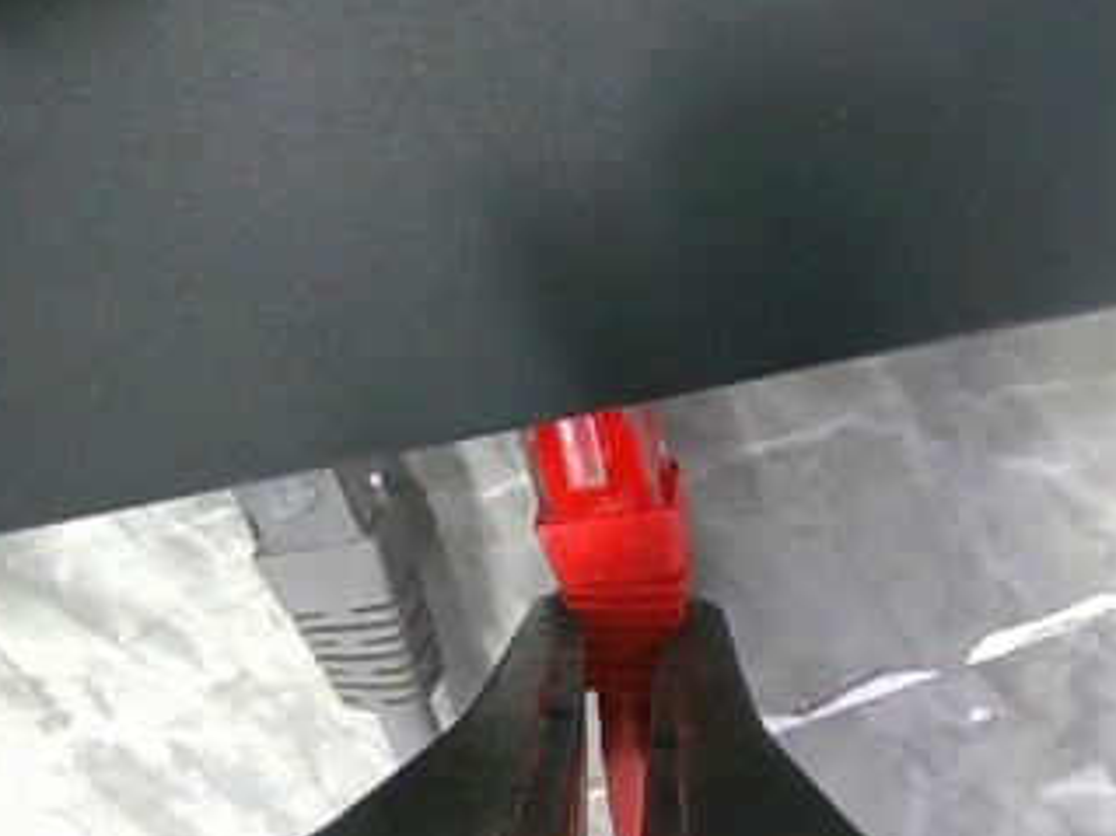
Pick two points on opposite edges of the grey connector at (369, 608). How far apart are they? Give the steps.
Real size ≈ 1.3 cm
Opposite edges: (300, 628), (424, 593)
Size in pixels = √((424 - 300)² + (628 - 593)²) = 129 px
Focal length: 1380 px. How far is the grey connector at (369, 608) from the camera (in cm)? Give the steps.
Distance from the camera = focal length × real size / size in pixels = 1380 × 1.3 / 129 = 13.9 cm
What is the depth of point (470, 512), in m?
0.15
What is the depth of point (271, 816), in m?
0.17
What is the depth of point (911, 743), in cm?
15.9
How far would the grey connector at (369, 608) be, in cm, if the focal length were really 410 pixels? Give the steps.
Distance from the camera = focal length × real size / size in pixels = 410 × 1.3 / 129 = 4.1 cm
